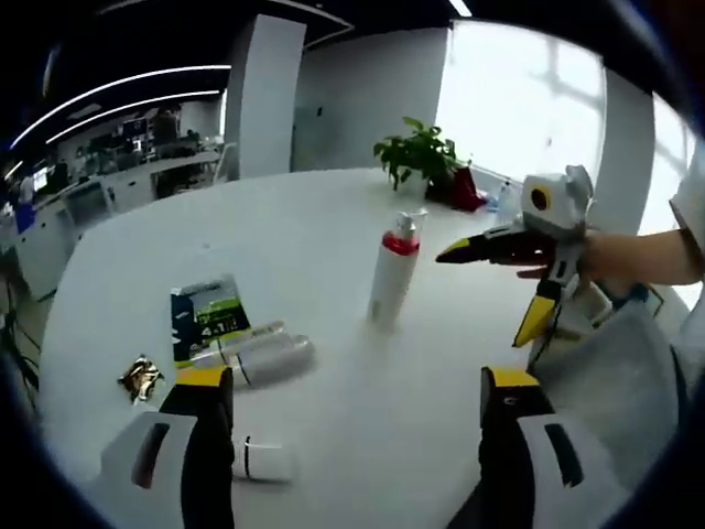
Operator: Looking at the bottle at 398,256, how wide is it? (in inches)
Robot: 1.6 inches
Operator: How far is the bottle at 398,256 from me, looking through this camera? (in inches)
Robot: 10.1 inches
